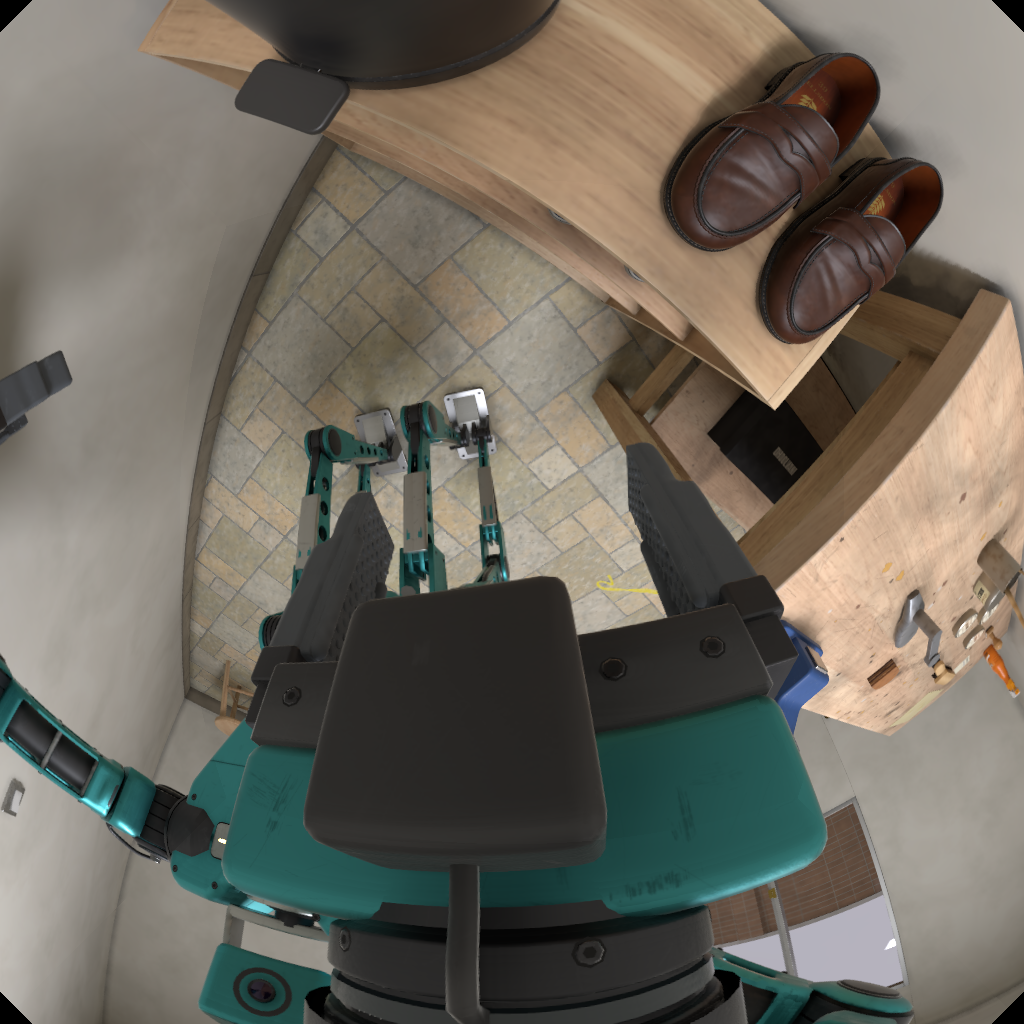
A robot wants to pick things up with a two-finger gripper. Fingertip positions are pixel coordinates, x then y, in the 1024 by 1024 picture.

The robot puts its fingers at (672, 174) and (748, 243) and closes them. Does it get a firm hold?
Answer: No

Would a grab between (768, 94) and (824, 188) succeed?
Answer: Yes

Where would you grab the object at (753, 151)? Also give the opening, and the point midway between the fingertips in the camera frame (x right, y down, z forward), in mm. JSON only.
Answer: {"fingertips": [[759, 97], [824, 186]], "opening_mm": 90, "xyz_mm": [220, -288, 184]}

